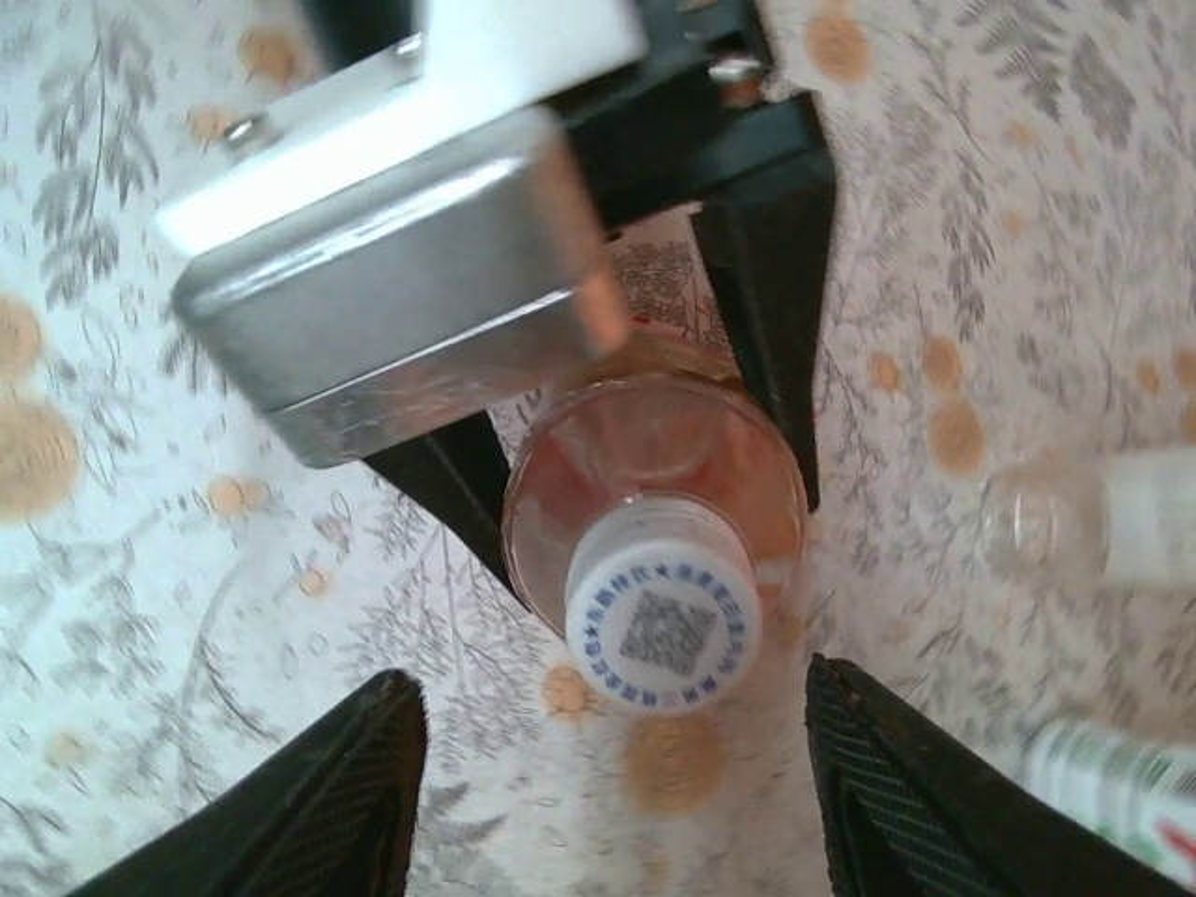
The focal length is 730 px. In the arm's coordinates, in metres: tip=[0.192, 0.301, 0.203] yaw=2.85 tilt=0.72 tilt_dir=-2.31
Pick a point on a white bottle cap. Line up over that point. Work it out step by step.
White bottle cap: pixel (662, 615)
Going straight down, the gripper lands at: (430, 623)
Gap right in the image ≈ 0.013 m
Gap up in the image ≈ 0.010 m
Image right, in the arm's axes = (cos(yaw), sin(yaw)) = (cos(2.85), sin(2.85)) = (-0.958, 0.287)
Image up, in the arm's axes = (-sin(yaw), cos(yaw)) = (-0.287, -0.958)
Move = gap right × image right + gap up × image up = 0.013 × (-0.958, 0.287) + 0.010 × (-0.287, -0.958) = (-0.015, -0.006) m
Goal = tip + move = (0.192, 0.301) + (-0.015, -0.006) = (0.177, 0.295) m
Length of the move = √((-0.015)² + (-0.006)²) = 0.016 m
Lined up before moving (within 0.02 m)? 0.016 < 0.02, so yes
